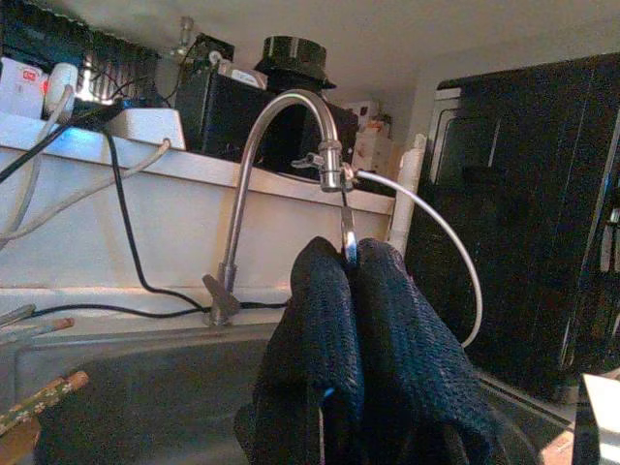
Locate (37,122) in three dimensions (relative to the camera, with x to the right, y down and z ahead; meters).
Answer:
(-0.300, -0.121, 0.423)

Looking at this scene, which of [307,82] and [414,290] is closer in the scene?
[414,290]

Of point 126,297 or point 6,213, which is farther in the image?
point 126,297

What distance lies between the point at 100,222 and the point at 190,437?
11.80 inches

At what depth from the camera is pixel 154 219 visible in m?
0.527

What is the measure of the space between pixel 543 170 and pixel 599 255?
125 mm

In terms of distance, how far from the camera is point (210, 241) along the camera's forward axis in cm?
58.2

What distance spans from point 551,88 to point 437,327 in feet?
1.898

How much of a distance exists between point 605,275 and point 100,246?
2.090 ft

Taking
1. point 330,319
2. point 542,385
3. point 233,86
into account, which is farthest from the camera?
point 233,86

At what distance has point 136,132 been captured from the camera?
18.48 inches

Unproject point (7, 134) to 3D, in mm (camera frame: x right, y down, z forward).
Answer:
(-321, -105, 409)

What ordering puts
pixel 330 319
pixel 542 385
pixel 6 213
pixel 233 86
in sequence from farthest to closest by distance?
pixel 233 86 → pixel 542 385 → pixel 6 213 → pixel 330 319

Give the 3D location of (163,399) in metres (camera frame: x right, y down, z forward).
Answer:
(-0.185, 0.205, 0.482)

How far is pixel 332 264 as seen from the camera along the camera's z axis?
83mm

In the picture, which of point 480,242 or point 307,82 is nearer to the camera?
point 480,242

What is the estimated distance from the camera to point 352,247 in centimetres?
9.3

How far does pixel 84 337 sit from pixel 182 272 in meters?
0.154

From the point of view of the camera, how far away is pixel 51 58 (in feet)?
1.536

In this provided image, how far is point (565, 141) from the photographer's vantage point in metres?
0.498

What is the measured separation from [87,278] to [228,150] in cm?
30.0

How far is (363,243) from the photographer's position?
0.309 feet

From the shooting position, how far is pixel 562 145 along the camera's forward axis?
501 mm
